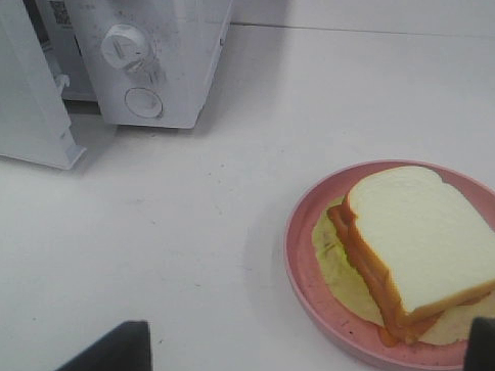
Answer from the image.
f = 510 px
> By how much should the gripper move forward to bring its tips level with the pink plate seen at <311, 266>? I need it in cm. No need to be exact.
27
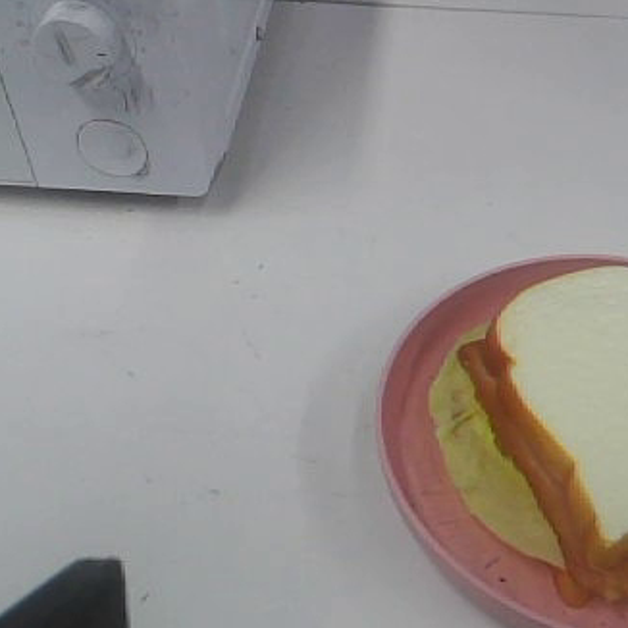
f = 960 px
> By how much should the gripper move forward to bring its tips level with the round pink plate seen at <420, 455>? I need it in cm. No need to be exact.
27
